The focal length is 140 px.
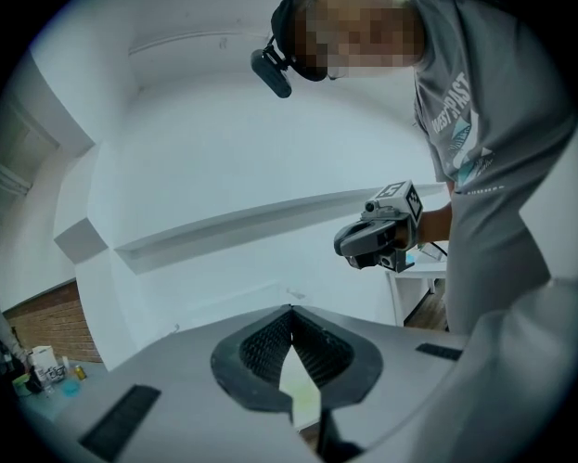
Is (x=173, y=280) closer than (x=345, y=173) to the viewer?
Yes

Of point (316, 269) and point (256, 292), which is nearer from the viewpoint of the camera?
point (256, 292)

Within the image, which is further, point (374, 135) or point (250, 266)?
point (374, 135)

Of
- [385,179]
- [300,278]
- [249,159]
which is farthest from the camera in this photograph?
[385,179]

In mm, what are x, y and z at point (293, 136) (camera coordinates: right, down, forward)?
(29, -642, 845)

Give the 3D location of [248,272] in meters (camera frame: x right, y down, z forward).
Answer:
(-0.240, 0.239, 0.786)

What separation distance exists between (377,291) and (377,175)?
1.046 metres

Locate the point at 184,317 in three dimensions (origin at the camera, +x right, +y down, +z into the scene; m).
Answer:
(-0.598, 0.487, 0.611)

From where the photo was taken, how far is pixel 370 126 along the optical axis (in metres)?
1.231

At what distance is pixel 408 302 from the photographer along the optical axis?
115.1 centimetres

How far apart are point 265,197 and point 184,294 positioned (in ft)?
2.360

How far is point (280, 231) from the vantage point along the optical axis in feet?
2.920

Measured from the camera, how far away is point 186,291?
0.653 m

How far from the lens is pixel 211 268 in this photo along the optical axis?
0.722m

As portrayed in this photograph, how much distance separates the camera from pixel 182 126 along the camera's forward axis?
0.630m

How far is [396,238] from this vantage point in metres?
0.201

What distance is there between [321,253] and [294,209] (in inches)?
14.25

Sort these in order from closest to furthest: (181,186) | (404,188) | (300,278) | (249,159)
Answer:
(404,188)
(181,186)
(249,159)
(300,278)

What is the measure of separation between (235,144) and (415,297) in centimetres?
225.4

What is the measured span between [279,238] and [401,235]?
2.382 feet

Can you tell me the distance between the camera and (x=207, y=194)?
2.076 ft

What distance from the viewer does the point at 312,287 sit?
0.893 metres

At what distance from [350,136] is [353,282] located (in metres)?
1.248
